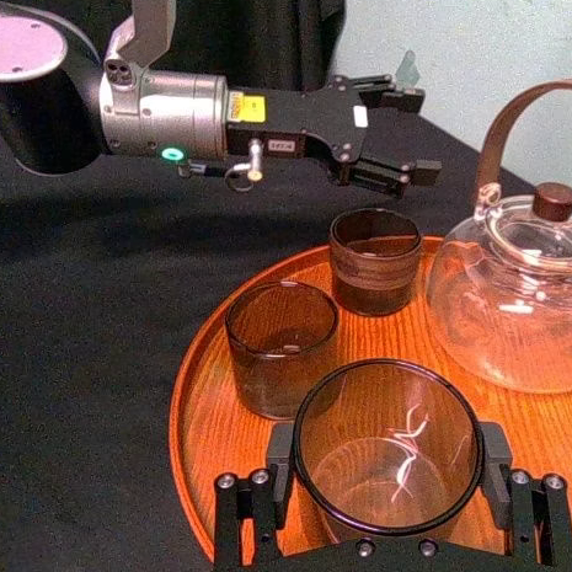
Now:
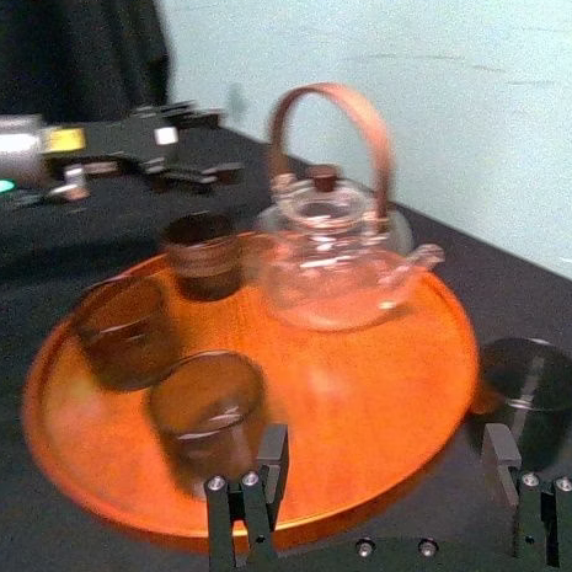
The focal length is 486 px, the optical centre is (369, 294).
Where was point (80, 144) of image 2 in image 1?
[260, 116]
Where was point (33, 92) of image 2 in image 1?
[207, 40]
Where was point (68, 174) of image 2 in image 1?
[251, 151]
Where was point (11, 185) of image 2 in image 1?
[188, 155]
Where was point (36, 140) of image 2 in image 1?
[218, 107]
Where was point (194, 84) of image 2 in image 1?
[365, 46]
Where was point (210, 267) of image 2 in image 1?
[383, 281]
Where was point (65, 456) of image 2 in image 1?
[203, 493]
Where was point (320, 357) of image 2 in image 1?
[500, 423]
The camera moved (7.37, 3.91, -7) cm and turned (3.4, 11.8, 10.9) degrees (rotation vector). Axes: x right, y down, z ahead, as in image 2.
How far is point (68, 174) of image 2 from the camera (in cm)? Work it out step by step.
Same point in image 1: (251, 151)
Lens distortion: small
With the camera's turn undone = (251, 151) rotated by (-3.4, -11.8, -10.9) degrees = (116, 208)
Disparity in x = 116 - 68 = 48 px
Pixels from centre = 116 - 369 = -253 px
Depth = (focal length · move right - pixels from centre · move ahead) / disparity = (486 · 7.37 - (-253) · (-7)) / 48 = (3581.82 - 1771) / 48 = 1810.82 / 48 = 37.7 cm
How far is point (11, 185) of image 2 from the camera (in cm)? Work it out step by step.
Same point in image 1: (188, 155)
Lens distortion: small
With the camera's turn undone = (188, 155) rotated by (-3.4, -11.8, -10.9) degrees = (43, 222)
Disparity in y = 222 - 185 = 37 px
Pixels from centre = 222 - 294 = -72 px
Depth = (focal length · move down - pixels from centre · move ahead) / disparity = (486 · 3.91 - (-72) · (-7)) / 37 = (1900.26 - 504) / 37 = 1396.26 / 37 = 37.7 cm
